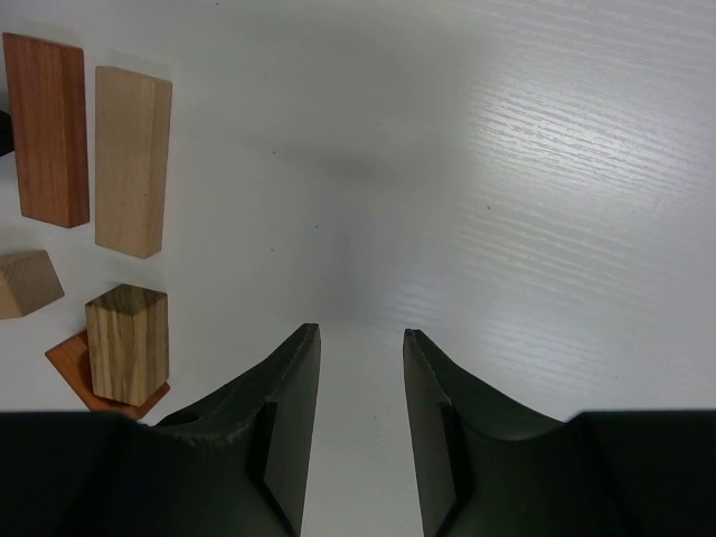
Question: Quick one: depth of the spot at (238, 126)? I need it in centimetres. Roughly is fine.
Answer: about 21 cm

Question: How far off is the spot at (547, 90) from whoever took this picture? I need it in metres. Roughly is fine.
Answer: about 0.18 m

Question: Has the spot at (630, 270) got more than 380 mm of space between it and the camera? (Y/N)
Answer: N

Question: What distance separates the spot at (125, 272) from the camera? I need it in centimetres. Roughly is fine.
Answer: about 25 cm

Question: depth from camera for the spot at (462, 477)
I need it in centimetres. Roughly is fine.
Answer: about 6 cm

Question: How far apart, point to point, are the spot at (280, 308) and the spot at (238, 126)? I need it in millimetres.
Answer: about 96 mm

